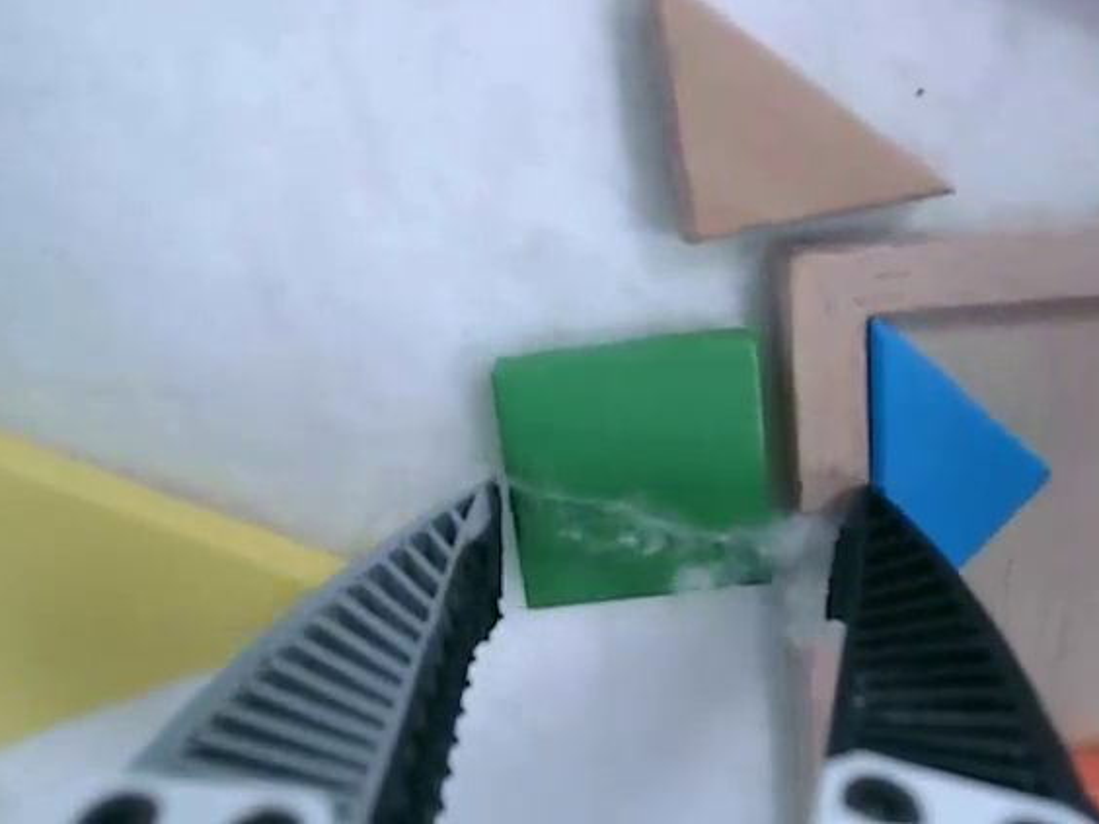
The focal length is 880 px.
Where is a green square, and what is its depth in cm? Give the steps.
Position in the image: (632, 433)
Edges: (508, 485), (769, 451)
Size in the image = √((769 − 508)² + (485 − 451)²) = 263 px
Physical size ≈ 3.5 cm
Depth = focal length × physical size ÷ size in the image = 880 × 3.5 ÷ 263 = 11.7 cm
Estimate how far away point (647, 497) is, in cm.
11.7
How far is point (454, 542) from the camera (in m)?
0.110
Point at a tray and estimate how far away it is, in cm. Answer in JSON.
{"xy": [819, 306], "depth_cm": 11.7}
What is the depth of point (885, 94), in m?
0.113
